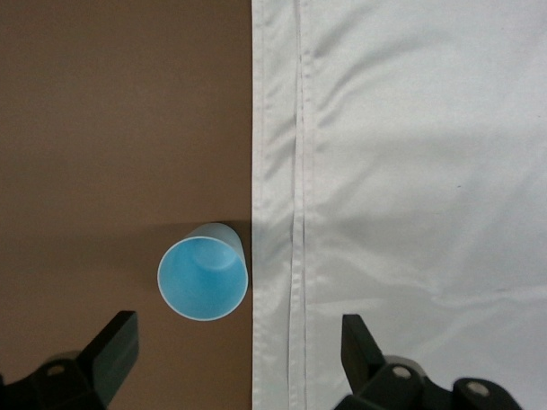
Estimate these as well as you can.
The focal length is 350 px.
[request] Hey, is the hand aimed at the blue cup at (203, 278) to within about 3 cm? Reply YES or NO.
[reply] NO
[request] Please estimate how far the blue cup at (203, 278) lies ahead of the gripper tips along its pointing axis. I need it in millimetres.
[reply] About 197 mm along the axis.
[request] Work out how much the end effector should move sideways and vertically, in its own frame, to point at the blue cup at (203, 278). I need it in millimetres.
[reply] The gripper should go 52 mm to the left and 39 mm down.
